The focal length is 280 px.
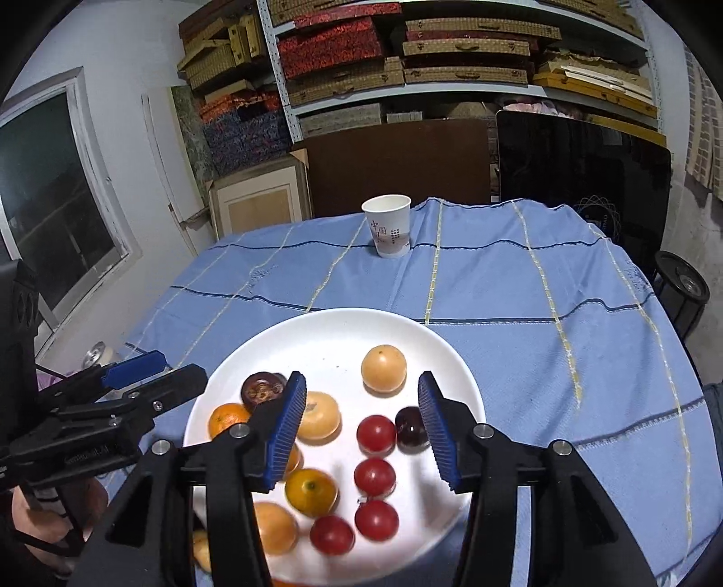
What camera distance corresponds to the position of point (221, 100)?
1083 millimetres

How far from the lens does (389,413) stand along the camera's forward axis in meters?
0.22

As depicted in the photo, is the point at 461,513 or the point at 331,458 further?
the point at 331,458

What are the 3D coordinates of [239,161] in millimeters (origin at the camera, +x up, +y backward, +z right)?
(831, -1307, -699)

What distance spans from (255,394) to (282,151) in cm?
139.4

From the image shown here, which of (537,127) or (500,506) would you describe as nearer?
(500,506)

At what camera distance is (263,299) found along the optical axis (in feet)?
1.30

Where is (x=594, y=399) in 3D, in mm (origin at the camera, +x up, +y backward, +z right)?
(-84, -179, 212)

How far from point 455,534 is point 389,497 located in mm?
58

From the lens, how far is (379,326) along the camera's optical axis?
0.902 feet

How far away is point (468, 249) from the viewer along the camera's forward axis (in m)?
0.40

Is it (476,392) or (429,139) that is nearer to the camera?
(476,392)

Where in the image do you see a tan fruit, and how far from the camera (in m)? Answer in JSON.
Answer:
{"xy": [383, 368], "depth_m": 0.223}

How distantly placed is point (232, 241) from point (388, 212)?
435 millimetres

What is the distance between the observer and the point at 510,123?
2.589 ft

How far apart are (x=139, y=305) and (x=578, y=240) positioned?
64.20 inches

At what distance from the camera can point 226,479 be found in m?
0.06

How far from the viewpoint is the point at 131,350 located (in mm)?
367

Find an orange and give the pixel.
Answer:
[227, 420]
